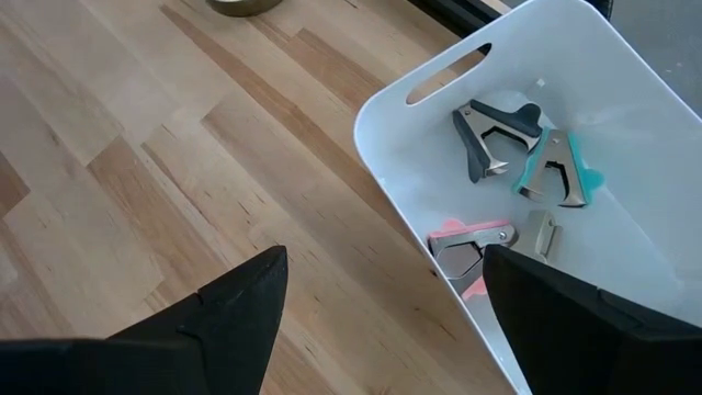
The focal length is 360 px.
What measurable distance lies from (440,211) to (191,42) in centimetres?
24.8

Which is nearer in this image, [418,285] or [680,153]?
[680,153]

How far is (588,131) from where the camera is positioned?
8.49 inches

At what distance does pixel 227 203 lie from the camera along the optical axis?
0.262 metres

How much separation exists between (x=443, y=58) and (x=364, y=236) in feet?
0.404

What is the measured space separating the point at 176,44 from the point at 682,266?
395 millimetres

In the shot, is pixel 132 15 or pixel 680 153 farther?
pixel 132 15

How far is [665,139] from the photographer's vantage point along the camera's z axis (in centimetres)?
17.4

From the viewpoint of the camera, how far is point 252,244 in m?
0.253

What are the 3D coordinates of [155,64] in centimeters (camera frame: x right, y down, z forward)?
(-17.1, -11.2, 29.7)

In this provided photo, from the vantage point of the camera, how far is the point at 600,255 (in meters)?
0.221

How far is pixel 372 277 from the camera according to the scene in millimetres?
238

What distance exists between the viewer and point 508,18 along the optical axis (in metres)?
0.179

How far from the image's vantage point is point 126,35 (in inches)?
12.09

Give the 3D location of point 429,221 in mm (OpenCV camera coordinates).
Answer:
(48, 16, 237)

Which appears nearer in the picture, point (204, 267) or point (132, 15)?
point (204, 267)

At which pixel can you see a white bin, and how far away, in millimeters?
(377,121), 194 millimeters

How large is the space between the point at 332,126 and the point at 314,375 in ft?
0.566
